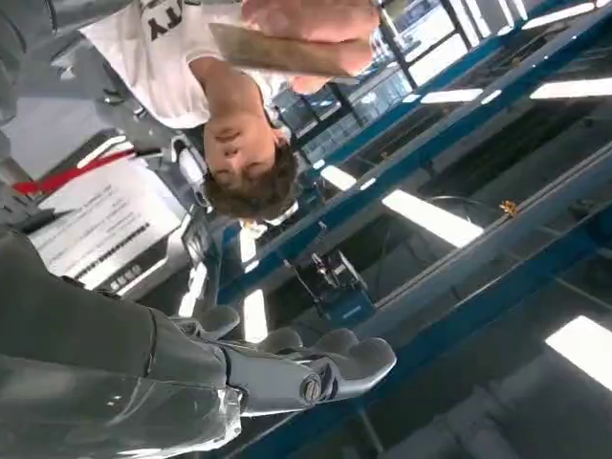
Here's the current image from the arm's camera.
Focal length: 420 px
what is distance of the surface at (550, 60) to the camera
3.95 m
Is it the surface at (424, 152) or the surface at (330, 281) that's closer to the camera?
the surface at (330, 281)
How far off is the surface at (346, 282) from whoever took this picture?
2.29 m
